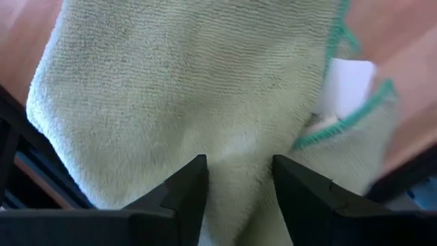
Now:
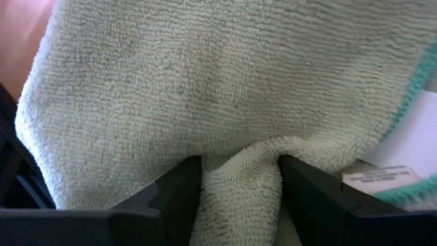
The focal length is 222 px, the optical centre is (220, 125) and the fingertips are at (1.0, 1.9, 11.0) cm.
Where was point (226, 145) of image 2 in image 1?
[206, 107]
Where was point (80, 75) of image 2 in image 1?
[84, 57]
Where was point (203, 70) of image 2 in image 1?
[182, 48]
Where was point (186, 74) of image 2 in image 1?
[170, 52]
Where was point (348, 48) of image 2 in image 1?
[283, 32]
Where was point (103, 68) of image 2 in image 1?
[103, 51]
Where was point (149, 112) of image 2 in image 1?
[142, 83]
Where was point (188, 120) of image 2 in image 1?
[173, 86]
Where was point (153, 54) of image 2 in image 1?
[144, 39]
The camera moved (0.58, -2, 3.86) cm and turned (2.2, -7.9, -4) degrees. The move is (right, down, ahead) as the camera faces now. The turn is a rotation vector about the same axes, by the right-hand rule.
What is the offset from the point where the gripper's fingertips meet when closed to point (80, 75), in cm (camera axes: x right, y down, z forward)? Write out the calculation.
Match in image 1: (84, 57)
Lens distortion: small
Without the rotation = (84, 57) rotated by (-2.2, 7.9, 4) degrees = (128, 63)
Parallax in x = 128 - 80 = 48 px
Pixels from centre = 128 - 220 = -92 px
Depth = (focal length * move right - pixels from centre * move ahead) / parallax = (222 * 0.58 - (-92) * 3.86) / 48 = (128.76 - (-355.12)) / 48 = 483.88 / 48 = 10.1 cm
Right of the camera = (x - centre x) * depth / focal length = (80 - 220) * 10.1 / 222 = -6.4 cm
Down from the camera = (y - centre y) * depth / focal length = (75 - 125) * 10.1 / 222 = -2.3 cm
From the fingertips = (right, down, depth) - fingertips = (-6.4, -2.3, 10.1) - (1.0, 1.9, 11.0) = (-7.4, -4.2, -0.9) cm
Would the fingertips close on that exact spot? no
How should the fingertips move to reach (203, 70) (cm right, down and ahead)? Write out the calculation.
Match in image 1: (182, 48)
Lens distortion: small
Without the rotation = (182, 48) rotated by (-2.2, 7.9, 4) degrees = (218, 57)
Parallax in x = 218 - 203 = 15 px
Pixels from centre = 218 - 220 = -2 px
Depth = (focal length * move right - pixels from centre * move ahead) / parallax = (222 * 0.58 - (-2) * 3.86) / 15 = (128.76 - (-7.72)) / 15 = 136.48 / 15 = 9.1 cm
Right of the camera = (x - centre x) * depth / focal length = (203 - 220) * 9.1 / 222 = -0.7 cm
Down from the camera = (y - centre y) * depth / focal length = (70 - 125) * 9.1 / 222 = -2.3 cm
From the fingertips = (right, down, depth) - fingertips = (-0.7, -2.3, 9.1) - (1.0, 1.9, 11.0) = (-1.7, -4.2, -1.9) cm
Would the fingertips close on that exact spot? no
